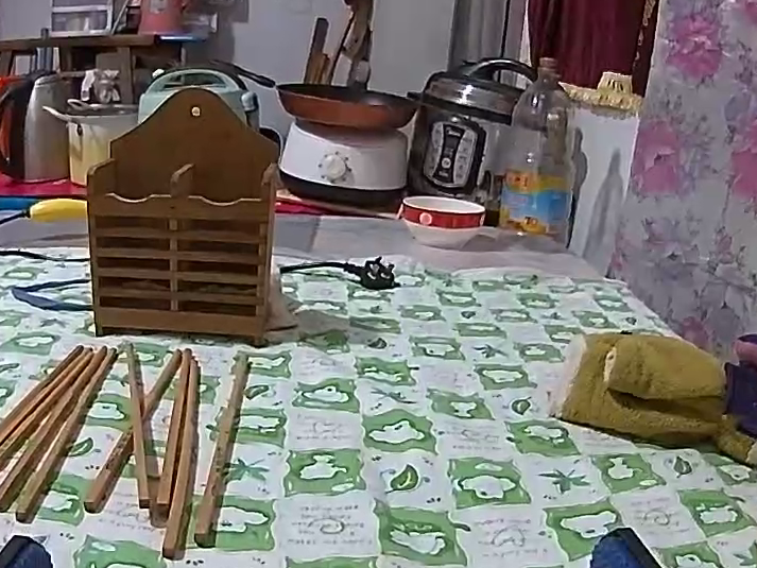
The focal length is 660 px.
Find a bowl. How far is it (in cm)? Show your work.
Position in the image: (443, 222)
Endpoints: (402, 221), (483, 221)
Size in pixels = 483 - 402 = 81 px
Physical size ~ 11.5 cm
Distance from the camera = focal length * physical size / size in pixels = 660 * 11.5 / 81 = 93.7 cm
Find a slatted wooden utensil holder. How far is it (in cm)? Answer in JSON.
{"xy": [184, 193], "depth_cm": 49.0}
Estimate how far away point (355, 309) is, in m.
0.62
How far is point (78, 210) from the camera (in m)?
0.86
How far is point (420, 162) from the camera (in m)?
1.12
